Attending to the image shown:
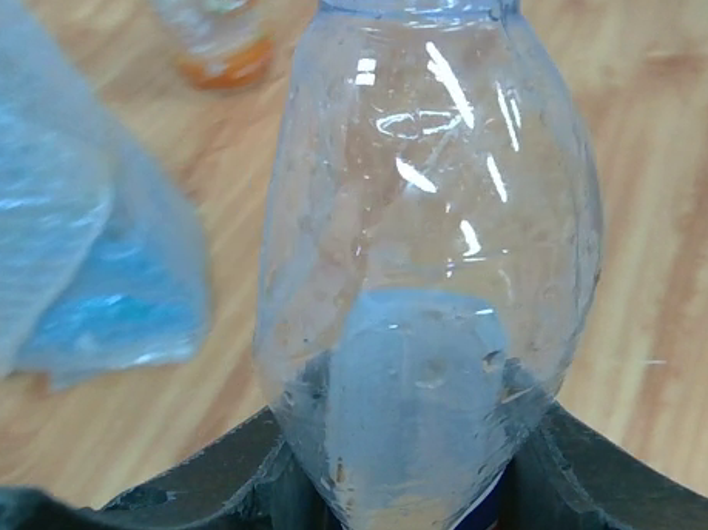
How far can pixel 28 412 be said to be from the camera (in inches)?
14.32

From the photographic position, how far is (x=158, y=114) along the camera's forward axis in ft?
1.54

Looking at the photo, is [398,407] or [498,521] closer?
[398,407]

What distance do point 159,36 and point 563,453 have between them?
49.6 centimetres

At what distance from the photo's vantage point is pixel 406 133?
0.261 ft

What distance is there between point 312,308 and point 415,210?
0.70 inches

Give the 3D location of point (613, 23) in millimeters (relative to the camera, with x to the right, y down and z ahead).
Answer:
(195, -182, 490)

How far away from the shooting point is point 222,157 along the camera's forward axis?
17.57 inches

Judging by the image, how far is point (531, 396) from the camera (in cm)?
8.9

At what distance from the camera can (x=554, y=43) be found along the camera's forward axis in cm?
48.3

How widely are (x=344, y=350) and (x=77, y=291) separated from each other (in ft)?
0.90

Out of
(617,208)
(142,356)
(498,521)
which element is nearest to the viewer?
(498,521)

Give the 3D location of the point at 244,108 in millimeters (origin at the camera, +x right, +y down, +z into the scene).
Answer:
(-73, -106, 468)

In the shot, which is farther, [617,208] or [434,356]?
[617,208]

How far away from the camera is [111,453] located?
347 millimetres

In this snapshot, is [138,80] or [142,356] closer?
[142,356]

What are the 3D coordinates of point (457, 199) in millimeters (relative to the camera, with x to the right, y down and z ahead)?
(13, -8, 80)

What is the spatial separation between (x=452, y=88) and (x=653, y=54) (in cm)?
46.1

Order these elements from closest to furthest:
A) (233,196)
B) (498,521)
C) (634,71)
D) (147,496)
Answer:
(147,496), (498,521), (233,196), (634,71)

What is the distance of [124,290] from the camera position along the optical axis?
33.3 centimetres

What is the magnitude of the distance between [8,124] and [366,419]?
0.764 ft

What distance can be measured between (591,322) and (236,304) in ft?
0.66

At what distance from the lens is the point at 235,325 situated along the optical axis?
38.0 centimetres
